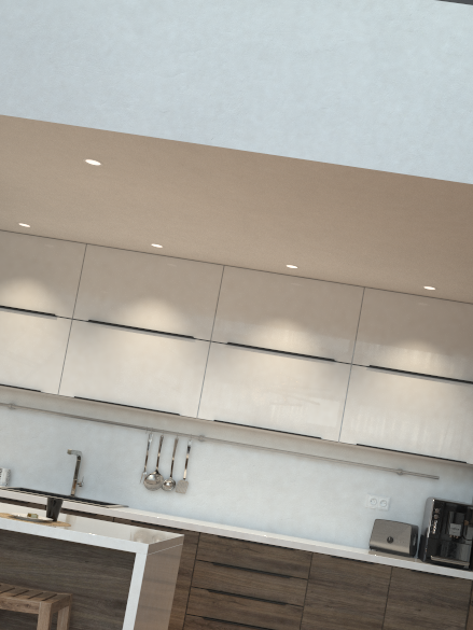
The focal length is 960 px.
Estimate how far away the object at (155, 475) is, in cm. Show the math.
Edge pixels: (174, 437), (168, 490)
Physical span ≈ 34.0 cm
Span in the image = √((174 − 168)² + (490 − 437)²) = 53 px
Depth = focal length × physical span ÷ span in the image = 960 × 34.0 ÷ 53 = 615.8 cm
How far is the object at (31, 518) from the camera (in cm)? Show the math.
Edge pixels: (10, 515), (57, 521)
Physical span ≈ 18.9 cm
Span in the image = √((57 − 10)² + (521 − 515)²) = 47 px
Depth = focal length × physical span ÷ span in the image = 960 × 18.9 ÷ 47 = 386.0 cm
